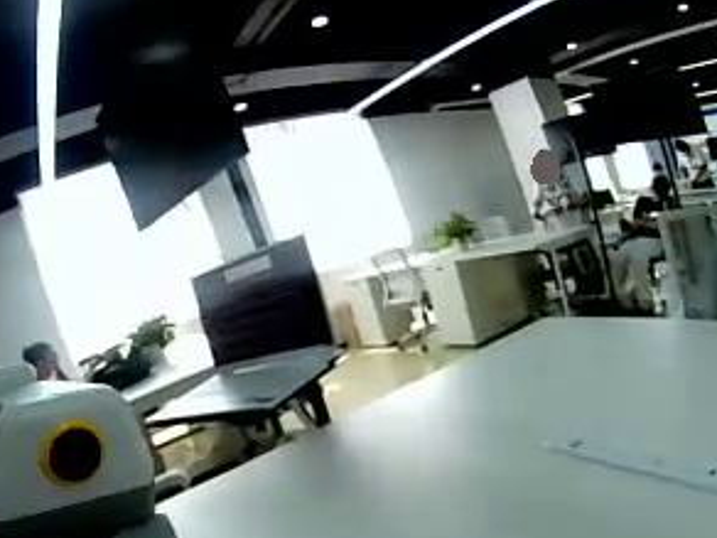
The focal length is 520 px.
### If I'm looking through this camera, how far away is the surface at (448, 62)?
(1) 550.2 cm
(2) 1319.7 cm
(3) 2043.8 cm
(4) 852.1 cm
(1)

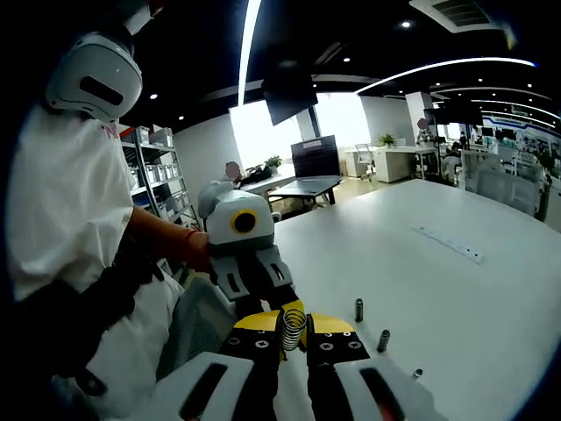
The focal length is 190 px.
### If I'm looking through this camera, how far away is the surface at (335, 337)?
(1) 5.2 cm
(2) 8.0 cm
(2)

